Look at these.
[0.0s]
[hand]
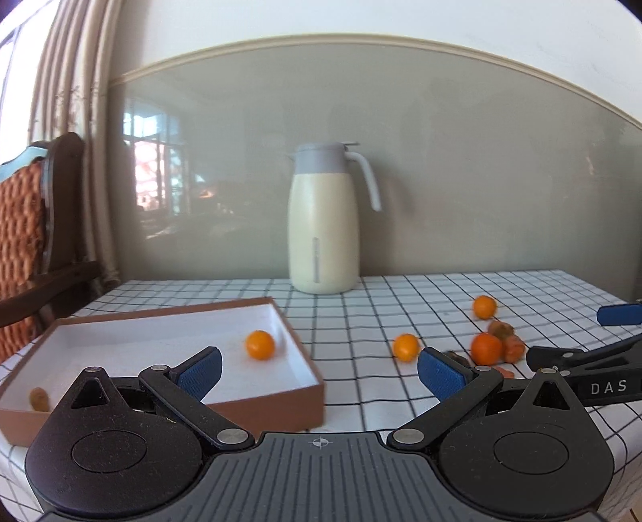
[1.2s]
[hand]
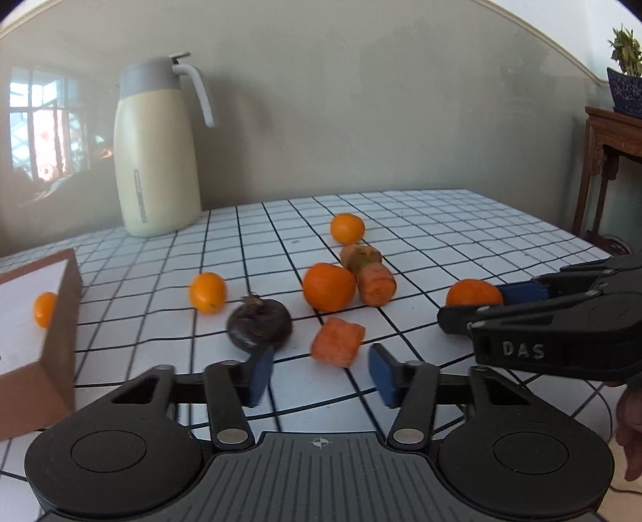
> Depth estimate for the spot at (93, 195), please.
0.454 m
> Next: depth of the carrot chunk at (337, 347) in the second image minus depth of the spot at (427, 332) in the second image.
-0.040 m
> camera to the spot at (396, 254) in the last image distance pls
0.325 m
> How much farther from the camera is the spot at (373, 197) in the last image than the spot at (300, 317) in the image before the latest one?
0.093 m
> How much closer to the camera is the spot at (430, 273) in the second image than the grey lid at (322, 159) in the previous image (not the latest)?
0.211 m
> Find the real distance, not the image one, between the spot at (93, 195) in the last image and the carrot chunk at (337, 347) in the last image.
0.577 m
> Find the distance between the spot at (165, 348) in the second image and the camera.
0.192 m
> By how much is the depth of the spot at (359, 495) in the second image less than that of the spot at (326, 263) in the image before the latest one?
0.484 m
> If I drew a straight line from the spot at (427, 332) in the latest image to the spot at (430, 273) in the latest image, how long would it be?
0.095 m
